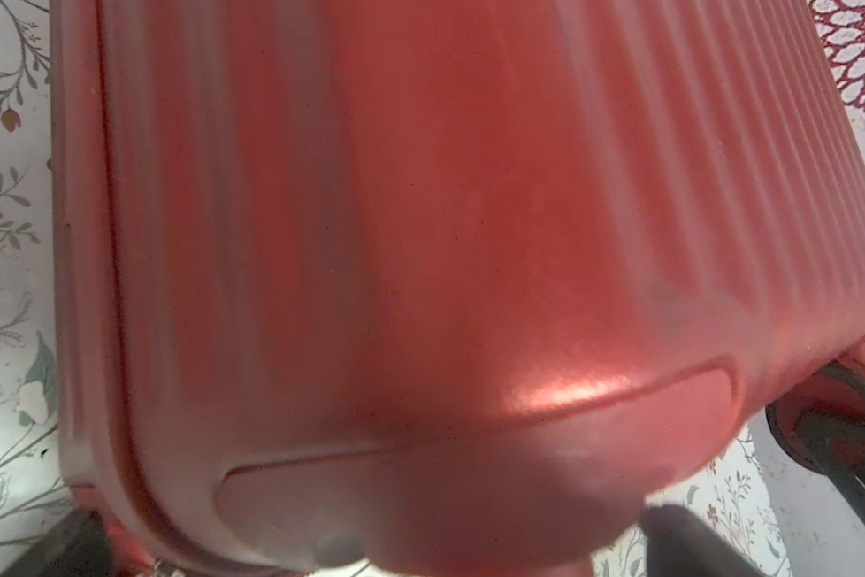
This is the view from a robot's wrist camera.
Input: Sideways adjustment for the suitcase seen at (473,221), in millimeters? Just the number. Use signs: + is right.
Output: 11
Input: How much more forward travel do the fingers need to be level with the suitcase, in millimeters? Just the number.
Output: 9
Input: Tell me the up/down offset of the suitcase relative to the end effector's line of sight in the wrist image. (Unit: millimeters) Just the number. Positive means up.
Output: 49
